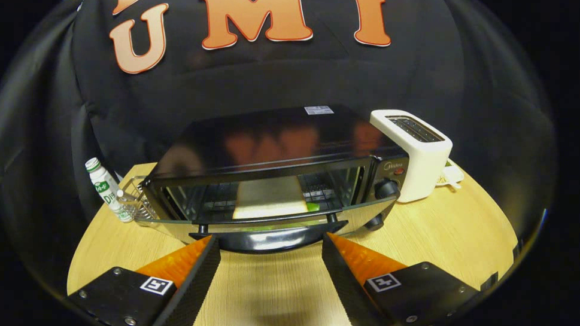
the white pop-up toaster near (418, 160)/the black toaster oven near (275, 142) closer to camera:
black toaster oven
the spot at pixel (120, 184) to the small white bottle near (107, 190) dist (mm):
262
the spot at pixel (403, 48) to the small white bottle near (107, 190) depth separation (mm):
256
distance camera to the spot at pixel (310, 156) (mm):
208
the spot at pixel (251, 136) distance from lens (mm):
264
